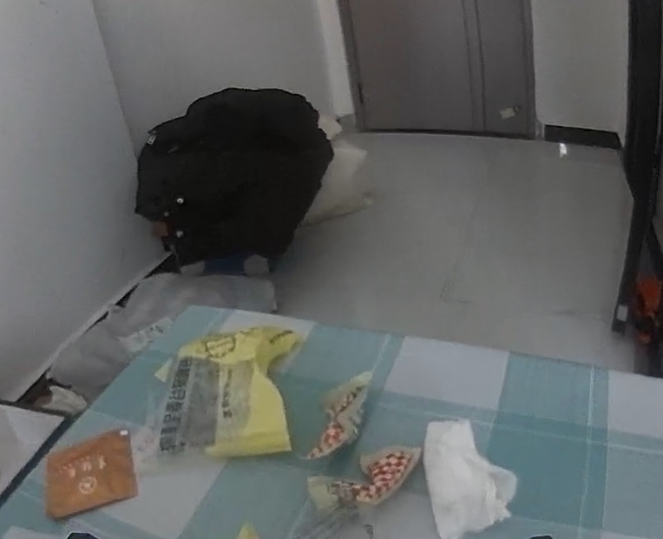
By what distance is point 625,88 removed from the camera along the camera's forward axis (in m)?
1.974

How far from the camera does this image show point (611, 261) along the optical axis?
4.159 feet

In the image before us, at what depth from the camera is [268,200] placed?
3.718 feet

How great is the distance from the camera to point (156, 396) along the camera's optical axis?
0.361 meters

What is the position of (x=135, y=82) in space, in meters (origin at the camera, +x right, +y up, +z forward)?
(-0.493, 0.508, 1.276)

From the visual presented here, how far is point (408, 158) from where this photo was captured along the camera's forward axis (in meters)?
2.124

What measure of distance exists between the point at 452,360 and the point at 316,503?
14.1 cm

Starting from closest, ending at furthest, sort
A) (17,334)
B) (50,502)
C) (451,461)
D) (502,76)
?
(451,461) → (50,502) → (17,334) → (502,76)

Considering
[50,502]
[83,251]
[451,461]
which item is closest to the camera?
[451,461]

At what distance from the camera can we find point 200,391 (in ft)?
1.075

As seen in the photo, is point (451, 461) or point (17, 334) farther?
point (17, 334)

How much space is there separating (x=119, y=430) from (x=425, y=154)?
1974 millimetres

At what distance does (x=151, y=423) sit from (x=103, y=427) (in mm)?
38

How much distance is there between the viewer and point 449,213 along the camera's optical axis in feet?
5.270

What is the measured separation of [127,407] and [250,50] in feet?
5.519

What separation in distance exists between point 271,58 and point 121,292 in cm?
112.6

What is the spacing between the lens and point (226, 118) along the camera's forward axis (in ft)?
3.765

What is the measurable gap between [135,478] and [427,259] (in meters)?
1.143

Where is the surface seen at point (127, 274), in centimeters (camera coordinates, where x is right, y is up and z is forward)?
(-50.3, 0.2, 126.5)

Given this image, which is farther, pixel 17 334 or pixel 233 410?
pixel 17 334

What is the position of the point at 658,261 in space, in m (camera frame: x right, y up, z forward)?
(0.771, 0.058, 1.107)

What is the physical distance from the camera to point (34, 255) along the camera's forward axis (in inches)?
39.48
